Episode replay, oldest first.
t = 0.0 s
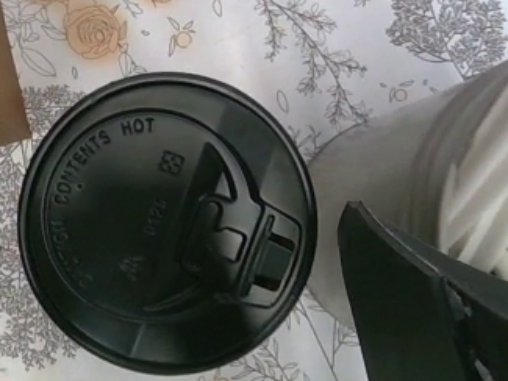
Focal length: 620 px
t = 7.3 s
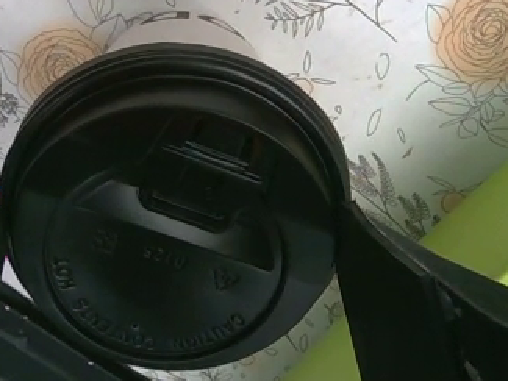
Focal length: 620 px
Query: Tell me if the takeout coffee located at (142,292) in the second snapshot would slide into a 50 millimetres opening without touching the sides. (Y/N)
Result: N
